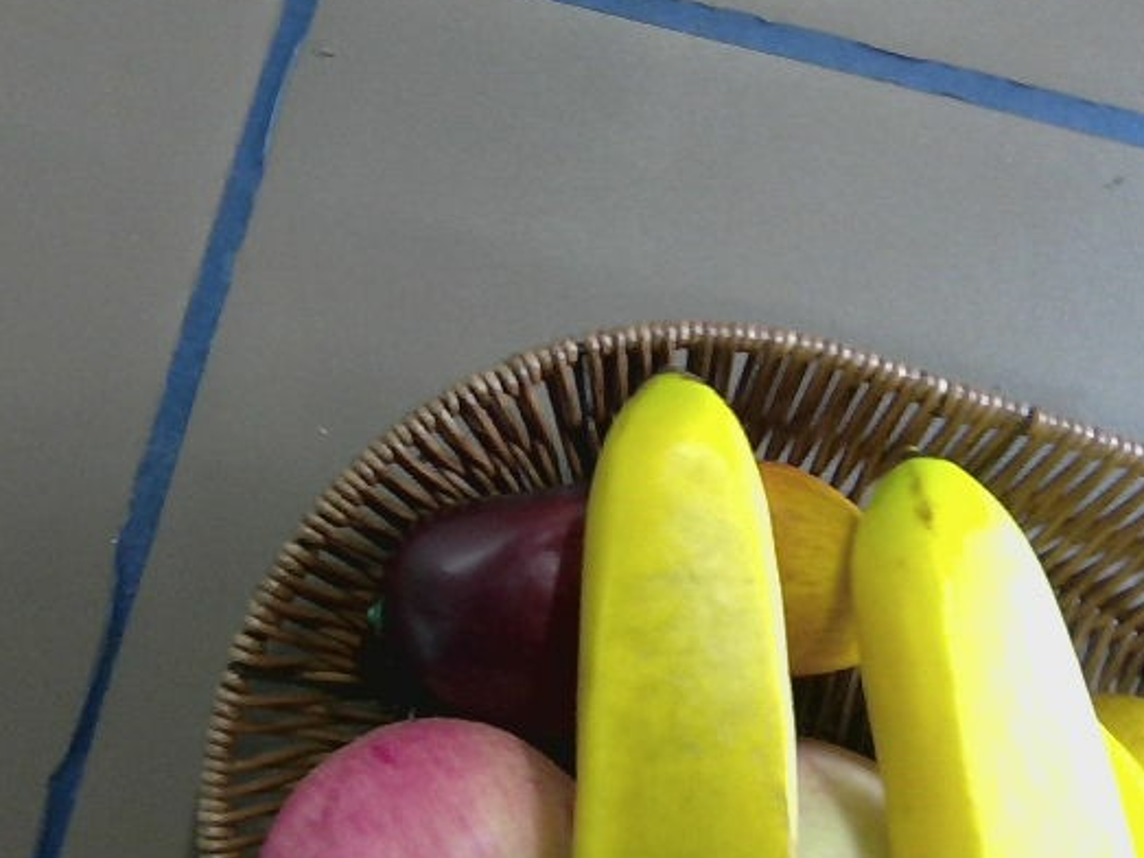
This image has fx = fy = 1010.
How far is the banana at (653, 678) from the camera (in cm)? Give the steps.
Real size ≈ 3.7 cm
Edges: (580, 678), (786, 678)
Size in pixels = 786 - 580 = 206 px
Distance = focal length * real size / size in pixels = 1010 * 3.7 / 206 = 18.1 cm
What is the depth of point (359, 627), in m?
0.26
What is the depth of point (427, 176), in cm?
29.3
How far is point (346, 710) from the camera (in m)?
0.26
